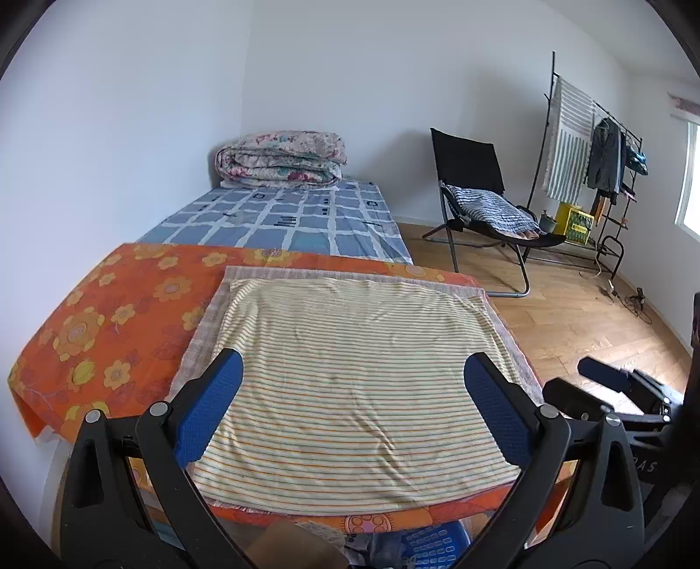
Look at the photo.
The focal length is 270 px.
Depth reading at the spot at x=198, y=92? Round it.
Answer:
93 centimetres
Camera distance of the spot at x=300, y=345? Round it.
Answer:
44 centimetres
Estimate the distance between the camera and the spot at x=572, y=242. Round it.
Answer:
162 centimetres
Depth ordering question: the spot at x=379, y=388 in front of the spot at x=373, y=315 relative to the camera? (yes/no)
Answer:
yes
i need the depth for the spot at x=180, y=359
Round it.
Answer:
37 centimetres
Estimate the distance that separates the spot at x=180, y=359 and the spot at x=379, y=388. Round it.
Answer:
33 centimetres
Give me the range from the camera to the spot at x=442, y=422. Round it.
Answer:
34 centimetres
